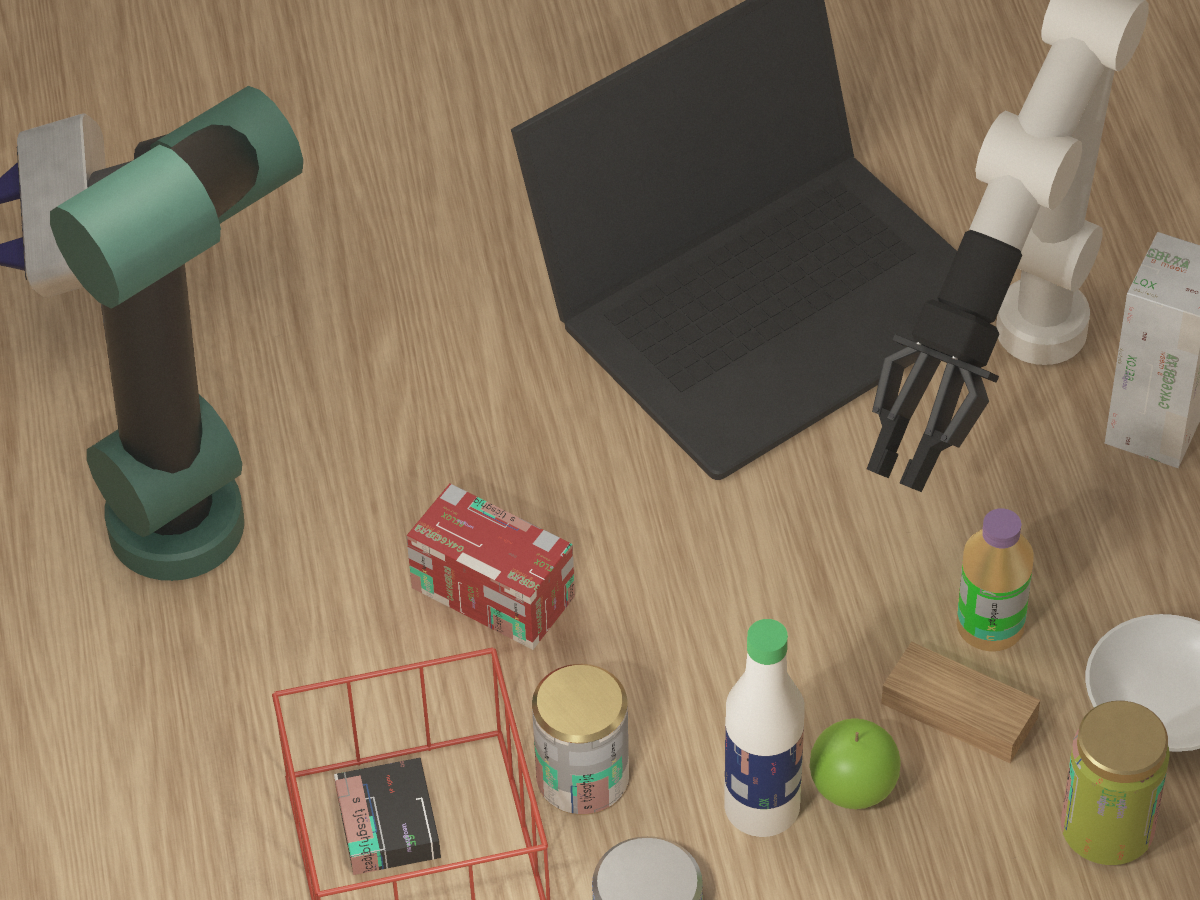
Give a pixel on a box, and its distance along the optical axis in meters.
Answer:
(387, 816), 2.750 meters

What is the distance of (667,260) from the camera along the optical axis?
10.245 feet

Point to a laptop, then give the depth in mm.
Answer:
(727, 233), 3144 mm

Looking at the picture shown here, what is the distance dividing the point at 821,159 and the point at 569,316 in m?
0.286

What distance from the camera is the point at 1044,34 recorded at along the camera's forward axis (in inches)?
111.08

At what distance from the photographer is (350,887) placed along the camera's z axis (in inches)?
102.44

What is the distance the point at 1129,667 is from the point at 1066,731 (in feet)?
0.264

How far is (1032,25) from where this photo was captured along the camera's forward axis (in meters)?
3.317

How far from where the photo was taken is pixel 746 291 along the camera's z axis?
10.174 feet

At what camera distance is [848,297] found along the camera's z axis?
3.095m

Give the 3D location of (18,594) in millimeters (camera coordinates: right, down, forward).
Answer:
(-484, 120, 2925)

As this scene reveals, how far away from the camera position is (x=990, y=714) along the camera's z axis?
2.800 meters

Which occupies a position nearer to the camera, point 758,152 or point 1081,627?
point 1081,627

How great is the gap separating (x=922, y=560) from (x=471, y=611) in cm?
37.9

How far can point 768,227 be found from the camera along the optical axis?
10.323 ft

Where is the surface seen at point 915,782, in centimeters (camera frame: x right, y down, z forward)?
(25.1, 26.4, 279.2)

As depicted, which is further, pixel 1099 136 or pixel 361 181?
pixel 361 181

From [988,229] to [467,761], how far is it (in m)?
0.597

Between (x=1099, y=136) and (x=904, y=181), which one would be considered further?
(x=904, y=181)
